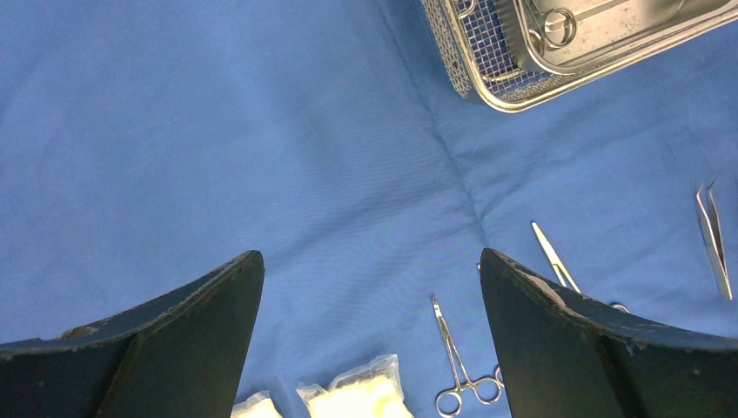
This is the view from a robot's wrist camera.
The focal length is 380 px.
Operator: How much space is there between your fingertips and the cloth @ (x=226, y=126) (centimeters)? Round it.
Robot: 19 centimeters
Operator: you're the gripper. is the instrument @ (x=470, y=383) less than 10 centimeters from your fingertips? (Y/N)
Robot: N
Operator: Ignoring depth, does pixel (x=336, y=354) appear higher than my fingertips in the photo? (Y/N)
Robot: N
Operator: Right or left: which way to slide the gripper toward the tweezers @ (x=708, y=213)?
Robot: right
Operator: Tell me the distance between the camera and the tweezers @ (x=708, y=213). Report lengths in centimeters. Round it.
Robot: 32 centimeters
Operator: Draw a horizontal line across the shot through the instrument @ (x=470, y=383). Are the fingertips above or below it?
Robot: above
